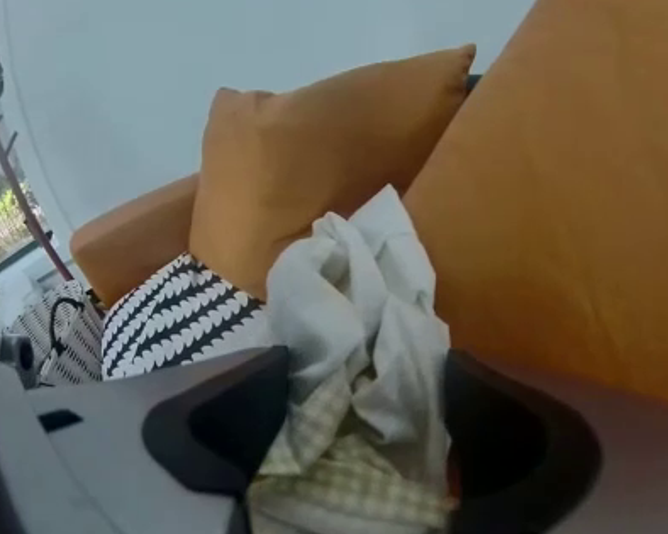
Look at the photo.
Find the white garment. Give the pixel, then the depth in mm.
(363, 300), 101 mm
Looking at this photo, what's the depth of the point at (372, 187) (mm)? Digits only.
255
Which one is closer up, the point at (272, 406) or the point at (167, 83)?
point at (272, 406)
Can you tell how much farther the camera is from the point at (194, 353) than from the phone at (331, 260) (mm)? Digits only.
phone not found
